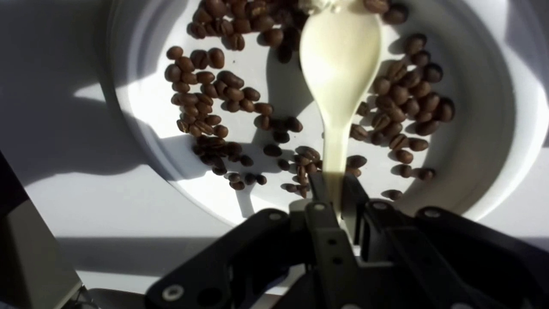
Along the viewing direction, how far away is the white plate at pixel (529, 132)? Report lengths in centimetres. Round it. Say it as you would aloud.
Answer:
fourteen centimetres
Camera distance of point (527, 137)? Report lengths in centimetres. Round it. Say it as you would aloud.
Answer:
fourteen centimetres
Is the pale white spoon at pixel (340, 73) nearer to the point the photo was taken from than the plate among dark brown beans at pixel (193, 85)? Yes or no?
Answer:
yes
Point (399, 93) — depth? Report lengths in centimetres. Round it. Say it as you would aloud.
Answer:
fifteen centimetres
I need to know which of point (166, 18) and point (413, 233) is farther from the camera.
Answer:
point (166, 18)
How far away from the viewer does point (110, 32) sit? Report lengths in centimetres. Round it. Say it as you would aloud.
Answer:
sixteen centimetres
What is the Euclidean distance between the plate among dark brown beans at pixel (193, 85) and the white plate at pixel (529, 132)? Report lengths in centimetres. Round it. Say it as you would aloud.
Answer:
seventeen centimetres
